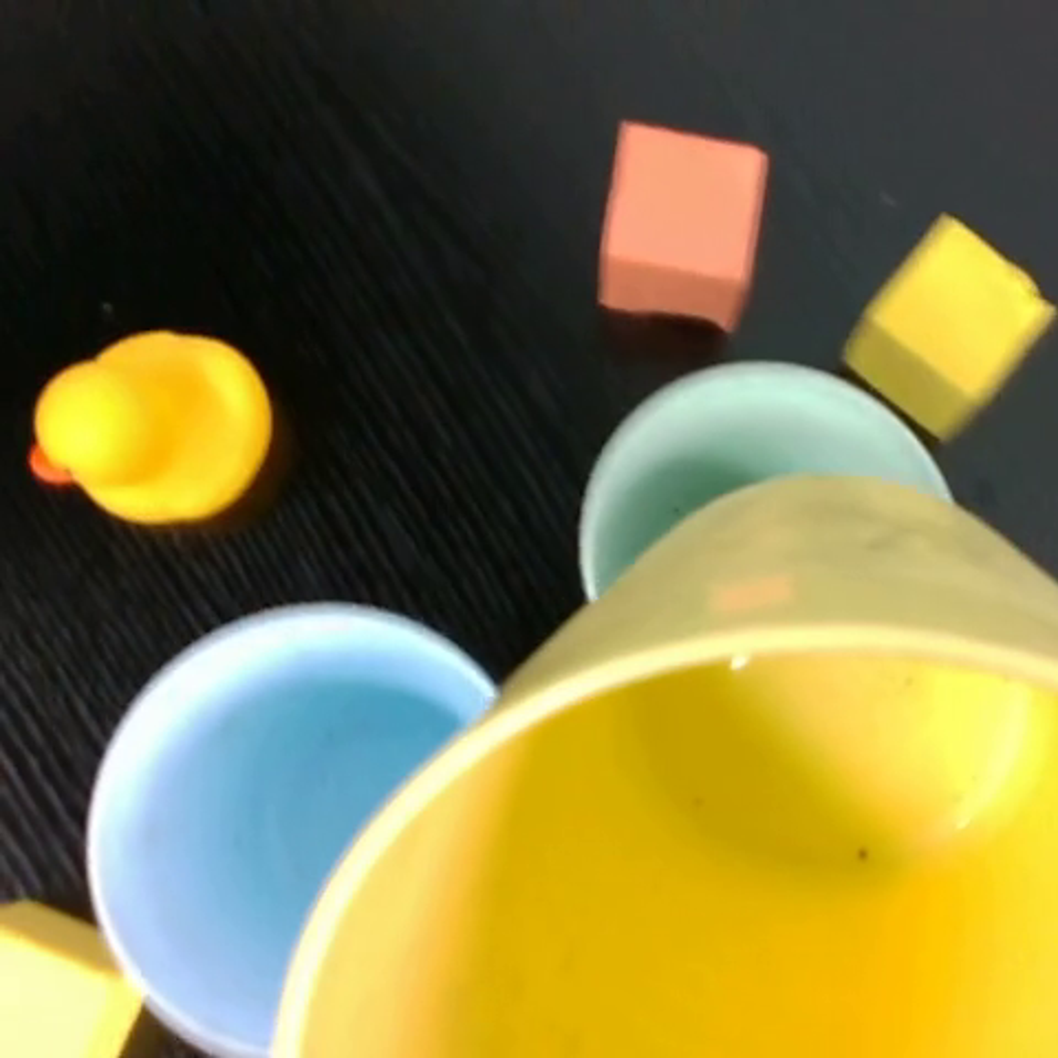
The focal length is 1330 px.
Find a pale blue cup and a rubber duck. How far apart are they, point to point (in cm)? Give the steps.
Pale blue cup: pixel (267, 743), depth ≈ 28.5 cm
Rubber duck: pixel (159, 424), depth ≈ 31.0 cm
Difference across the image ≈ 7.8 cm
Depth difference = 31.0 - 28.5 = 2.5 cm
Distance = sqrt(difference across the image^2 + depth difference^2) = sqrt(7.8^2 + 2.5^2) = 8.2 cm
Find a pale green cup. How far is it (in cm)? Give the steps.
Position in the image: (728, 428)
Edge pixels: (585, 501), (895, 415)
Apparent span = sqrt((895 - 585)^2 + (501 - 415)^2) = 322 px
True span ≈ 7.3 cm
Depth = focal length * true span / apparent span = 1330 * 7.3 / 322 = 30.2 cm
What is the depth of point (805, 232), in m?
0.369
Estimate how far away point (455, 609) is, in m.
0.342
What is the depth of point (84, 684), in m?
0.332
